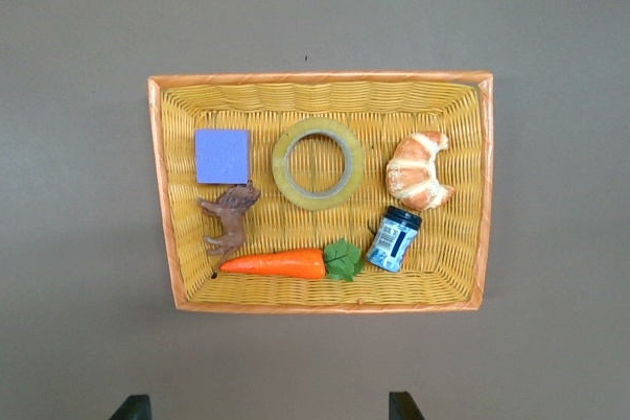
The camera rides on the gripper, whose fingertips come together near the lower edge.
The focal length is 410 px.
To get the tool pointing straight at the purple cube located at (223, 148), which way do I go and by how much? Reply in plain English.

To face the purple cube located at (223, 148) head-on, the hand should translate 7.2 centimetres to the left and 14.3 centimetres up.

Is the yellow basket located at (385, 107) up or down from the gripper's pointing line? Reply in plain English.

In the gripper frame, the vertical direction toward the yellow basket located at (385, 107) is up.

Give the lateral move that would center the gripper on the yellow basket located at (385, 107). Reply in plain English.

The sideways correction needed to align the end effector with the yellow basket located at (385, 107) is 12.2 centimetres to the right.

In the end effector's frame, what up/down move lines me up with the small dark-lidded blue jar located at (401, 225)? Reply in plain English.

For the arm to point straight at the small dark-lidded blue jar located at (401, 225), its up/down shift in gripper coordinates is 5.4 centimetres up.

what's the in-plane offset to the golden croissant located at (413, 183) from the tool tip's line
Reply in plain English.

The alignment correction needed for the golden croissant located at (413, 183) in the gripper frame is 15.4 centimetres to the right and 10.5 centimetres up.

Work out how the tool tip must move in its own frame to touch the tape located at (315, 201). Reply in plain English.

Measured from the fingertips in the gripper's own frame, the tape located at (315, 201) lies 3.5 centimetres to the right, 8.3 centimetres up and 34.4 centimetres forward.

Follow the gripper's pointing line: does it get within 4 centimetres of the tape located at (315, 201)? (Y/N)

N

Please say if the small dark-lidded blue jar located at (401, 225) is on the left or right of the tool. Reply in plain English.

To bring the tool in line with the small dark-lidded blue jar located at (401, 225), nudge it right.

